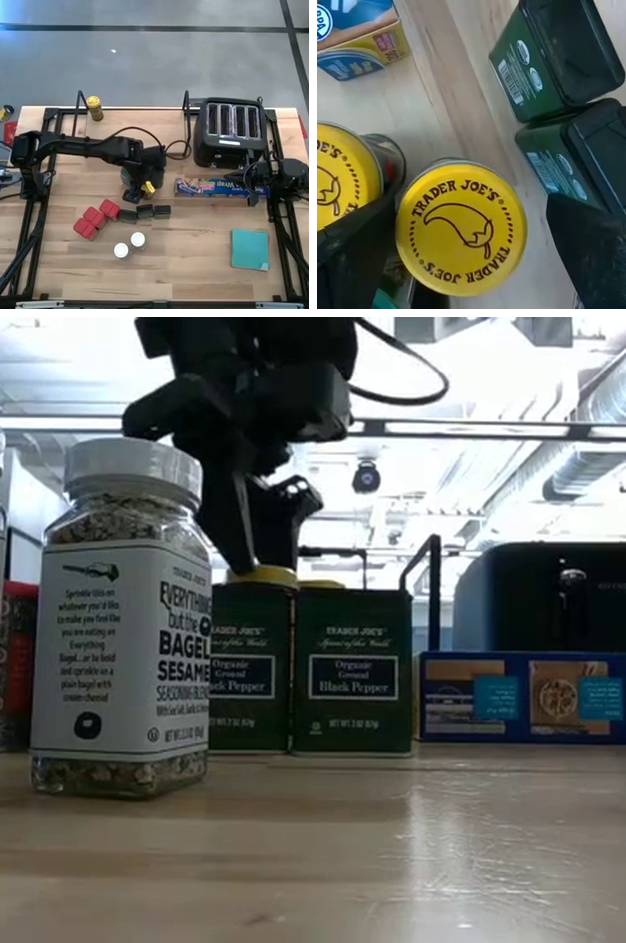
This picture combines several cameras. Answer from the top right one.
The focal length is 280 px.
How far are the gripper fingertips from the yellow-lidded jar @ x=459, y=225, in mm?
11 millimeters

